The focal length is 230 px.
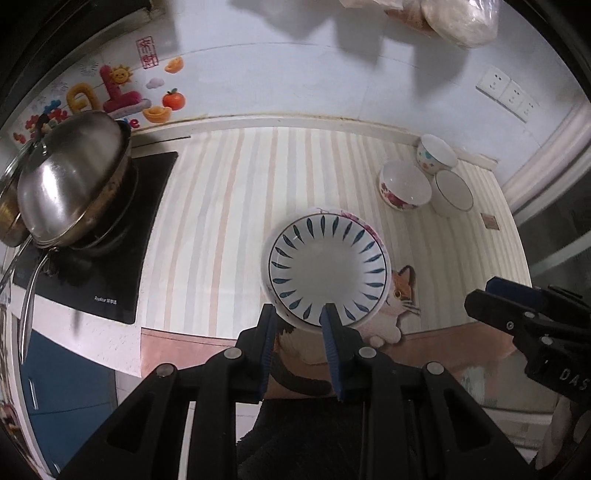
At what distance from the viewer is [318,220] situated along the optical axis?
1.231 ft

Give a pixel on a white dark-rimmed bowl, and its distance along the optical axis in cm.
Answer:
(453, 192), 42.5 cm

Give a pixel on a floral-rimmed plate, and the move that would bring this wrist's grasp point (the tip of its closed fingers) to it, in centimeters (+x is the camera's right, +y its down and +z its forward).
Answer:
[357, 219], offset (10.3, -8.6, 24.4)

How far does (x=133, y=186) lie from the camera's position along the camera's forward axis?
1.161 ft

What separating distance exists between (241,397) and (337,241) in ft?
1.10

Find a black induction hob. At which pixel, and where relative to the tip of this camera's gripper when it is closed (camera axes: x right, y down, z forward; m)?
(111, 266), offset (-0.373, 0.000, 0.212)

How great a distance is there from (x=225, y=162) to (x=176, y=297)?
0.993ft

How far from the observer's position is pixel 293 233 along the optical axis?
363mm

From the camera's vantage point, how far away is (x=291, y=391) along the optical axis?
0.987 ft

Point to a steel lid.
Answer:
(74,185)

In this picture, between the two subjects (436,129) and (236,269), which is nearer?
(236,269)

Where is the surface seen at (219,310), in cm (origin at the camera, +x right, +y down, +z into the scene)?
(-12.4, 9.9, 34.2)

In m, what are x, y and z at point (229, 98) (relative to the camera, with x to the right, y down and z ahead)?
(-0.156, -0.349, 0.423)

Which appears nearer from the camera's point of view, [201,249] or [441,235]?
[201,249]

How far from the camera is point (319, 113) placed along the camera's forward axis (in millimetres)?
478

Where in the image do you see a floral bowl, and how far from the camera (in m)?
(405,187), 0.426 m

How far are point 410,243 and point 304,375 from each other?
321mm

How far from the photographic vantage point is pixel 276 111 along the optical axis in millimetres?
471

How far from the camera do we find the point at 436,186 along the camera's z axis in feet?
1.38

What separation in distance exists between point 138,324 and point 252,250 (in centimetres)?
25.2

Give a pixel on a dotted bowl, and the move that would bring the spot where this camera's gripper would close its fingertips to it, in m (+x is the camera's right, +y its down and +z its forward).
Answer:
(436, 151), offset (0.356, -0.282, 0.328)

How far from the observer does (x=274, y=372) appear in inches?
12.24
